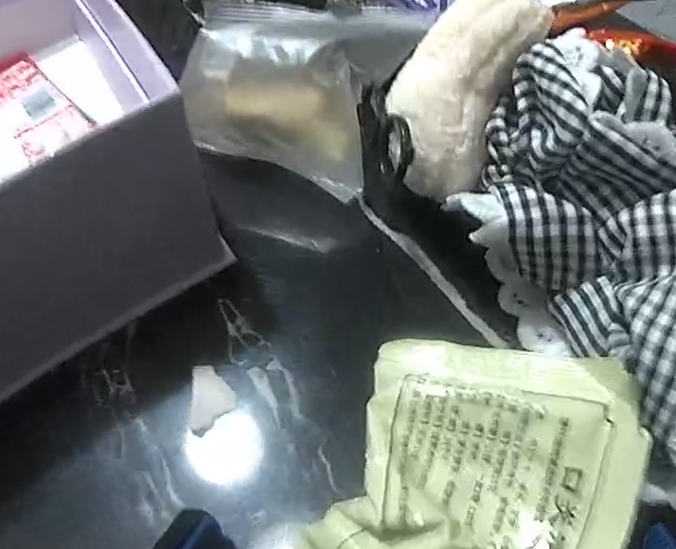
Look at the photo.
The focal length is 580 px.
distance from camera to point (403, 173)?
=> 6.0 inches.
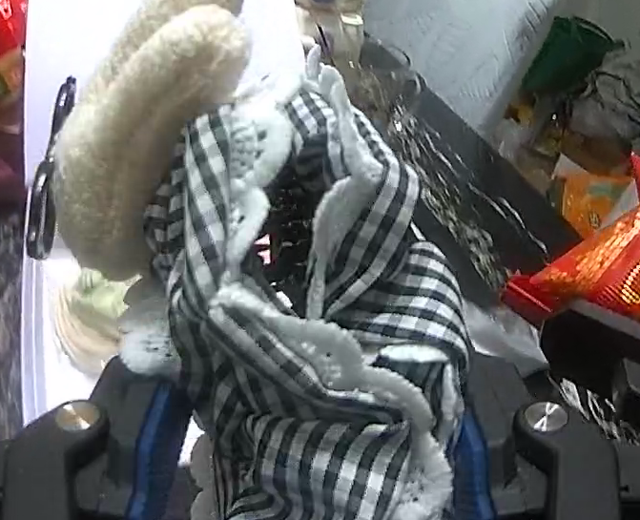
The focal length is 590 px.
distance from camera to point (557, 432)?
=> 3.1 inches.
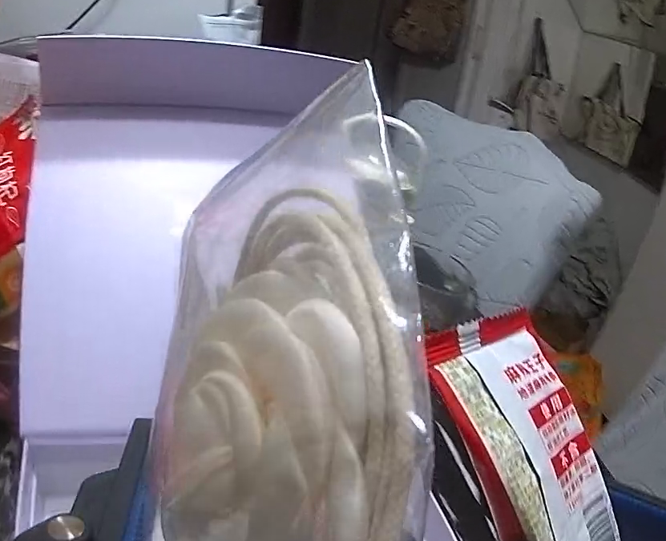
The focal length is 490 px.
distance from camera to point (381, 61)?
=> 113.3 inches.
